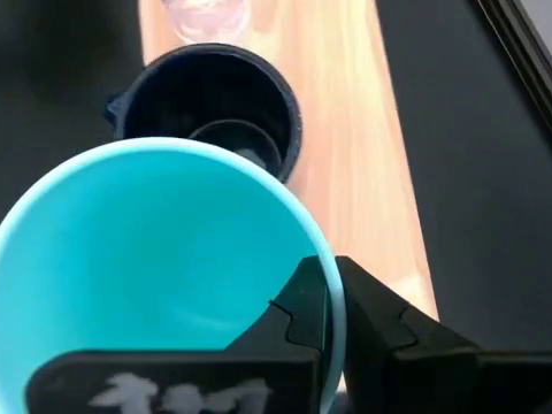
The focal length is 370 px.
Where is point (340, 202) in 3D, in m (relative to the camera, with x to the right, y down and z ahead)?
(0.053, -0.003, 0.299)

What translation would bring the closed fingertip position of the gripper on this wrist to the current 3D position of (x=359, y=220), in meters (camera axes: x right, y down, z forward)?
(0.052, -0.008, 0.188)

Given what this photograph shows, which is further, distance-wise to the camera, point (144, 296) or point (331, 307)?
point (144, 296)

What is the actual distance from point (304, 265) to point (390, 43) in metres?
0.310

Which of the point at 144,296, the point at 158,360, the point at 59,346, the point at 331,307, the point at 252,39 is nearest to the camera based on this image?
the point at 158,360

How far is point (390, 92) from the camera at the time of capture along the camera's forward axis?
0.313 meters

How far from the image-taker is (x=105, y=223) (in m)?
0.115

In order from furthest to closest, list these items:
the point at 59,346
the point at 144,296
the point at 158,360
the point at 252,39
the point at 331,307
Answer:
1. the point at 252,39
2. the point at 144,296
3. the point at 59,346
4. the point at 331,307
5. the point at 158,360

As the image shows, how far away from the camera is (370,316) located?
0.220ft

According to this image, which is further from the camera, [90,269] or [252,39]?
[252,39]

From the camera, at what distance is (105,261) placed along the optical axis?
0.124m

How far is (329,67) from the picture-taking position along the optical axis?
0.316 m

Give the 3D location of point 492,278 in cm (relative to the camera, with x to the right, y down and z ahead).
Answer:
(20.0, 6.6, 33.2)

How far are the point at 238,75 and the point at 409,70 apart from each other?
0.611 feet

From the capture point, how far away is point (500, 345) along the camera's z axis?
1.054 feet

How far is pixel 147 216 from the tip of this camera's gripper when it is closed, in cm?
6.1

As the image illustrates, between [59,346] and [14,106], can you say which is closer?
[59,346]

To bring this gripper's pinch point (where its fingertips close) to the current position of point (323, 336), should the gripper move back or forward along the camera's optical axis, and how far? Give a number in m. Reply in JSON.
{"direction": "back", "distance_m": 0.046}

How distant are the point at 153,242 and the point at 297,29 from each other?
258mm

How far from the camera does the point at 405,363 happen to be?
0.051 metres

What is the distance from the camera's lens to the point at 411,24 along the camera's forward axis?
0.338 meters

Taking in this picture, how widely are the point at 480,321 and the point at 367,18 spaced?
0.287 meters

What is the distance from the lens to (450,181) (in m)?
0.333

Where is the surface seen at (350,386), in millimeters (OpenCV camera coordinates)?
(16, 39, 80)

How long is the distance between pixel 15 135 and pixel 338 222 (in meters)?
0.302

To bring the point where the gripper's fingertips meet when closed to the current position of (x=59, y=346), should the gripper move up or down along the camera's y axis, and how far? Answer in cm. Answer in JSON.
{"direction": "down", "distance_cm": 2.1}

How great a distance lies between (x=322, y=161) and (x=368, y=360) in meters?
0.247
